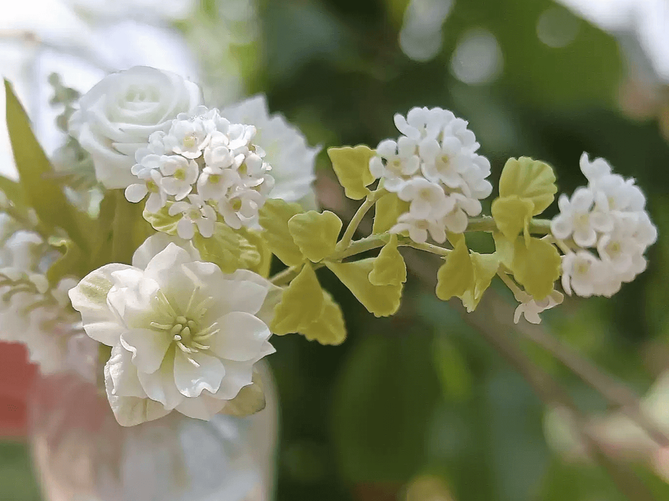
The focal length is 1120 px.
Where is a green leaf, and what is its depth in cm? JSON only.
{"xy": [38, 174], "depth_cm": 8.3}
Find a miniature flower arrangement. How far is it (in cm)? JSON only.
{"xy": [240, 211], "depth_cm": 6.8}
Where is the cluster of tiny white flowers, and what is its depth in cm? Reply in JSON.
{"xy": [1, 267], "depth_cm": 8.2}
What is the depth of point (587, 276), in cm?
6.9
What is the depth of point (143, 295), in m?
0.069
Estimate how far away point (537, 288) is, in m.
0.070
